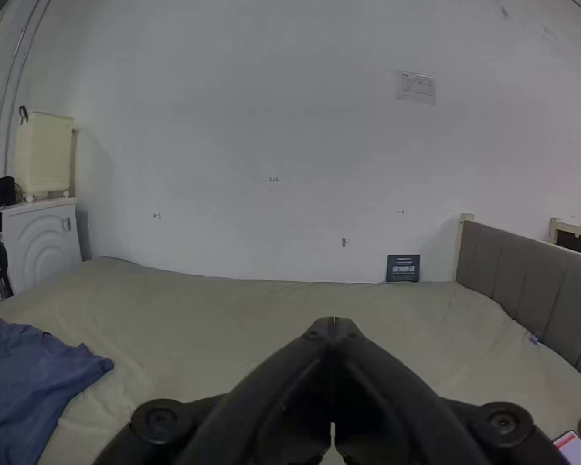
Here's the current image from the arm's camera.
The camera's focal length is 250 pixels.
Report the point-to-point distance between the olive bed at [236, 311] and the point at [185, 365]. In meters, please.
0.326 m.
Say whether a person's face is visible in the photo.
No, there is no face in view.
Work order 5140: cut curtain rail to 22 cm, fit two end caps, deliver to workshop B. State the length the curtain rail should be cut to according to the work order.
The curtain rail should be cut to 22 cm.
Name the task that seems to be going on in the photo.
Possibly handling or folding clothing
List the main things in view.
Bed, headboard, blue cloth, white cabinet, dark sign, black gripper
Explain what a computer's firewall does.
A firewall filters network traffic to block unwanted connections.
